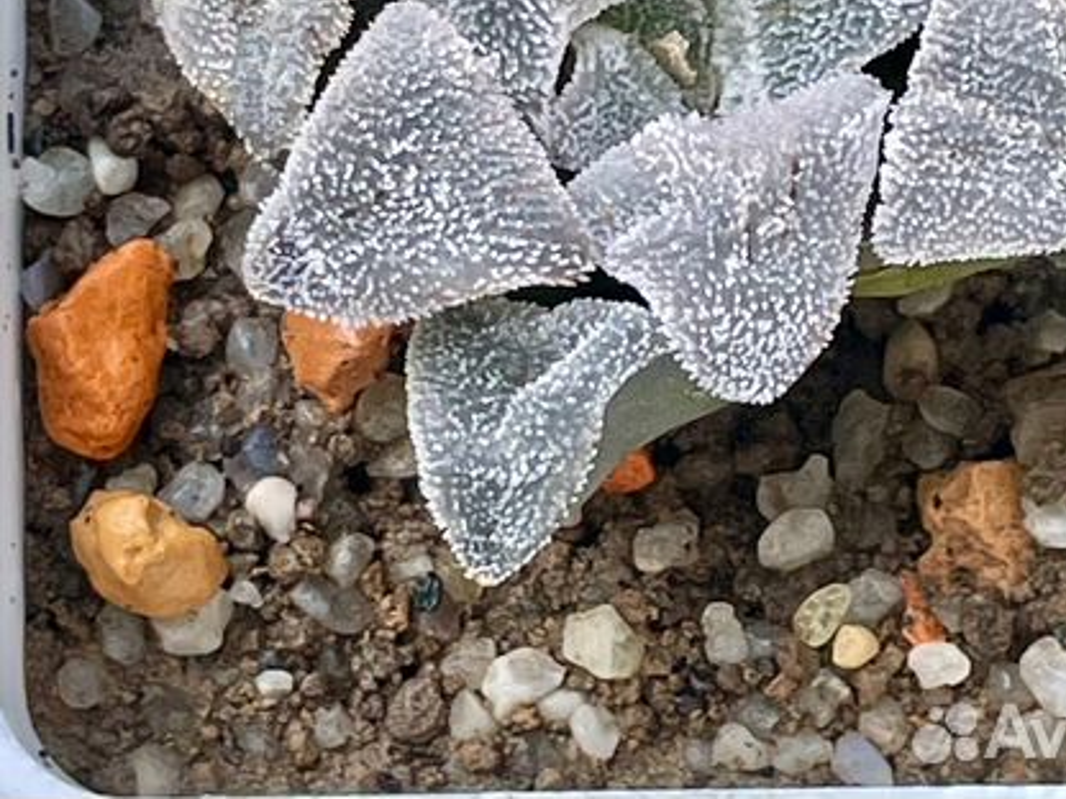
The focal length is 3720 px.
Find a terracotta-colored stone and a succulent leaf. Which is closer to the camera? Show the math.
Terracotta-colored stone: pixel (103, 349), depth ≈ 21.8 cm
Succulent leaf: pixel (411, 188), depth ≈ 19.8 cm
Comparison: 19.8 < 21.8
Answer: succulent leaf
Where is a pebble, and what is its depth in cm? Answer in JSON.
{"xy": [1064, 679], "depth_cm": 21.6}
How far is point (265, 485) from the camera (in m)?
0.219
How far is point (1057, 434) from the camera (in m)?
0.219
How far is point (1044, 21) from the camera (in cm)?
20.0
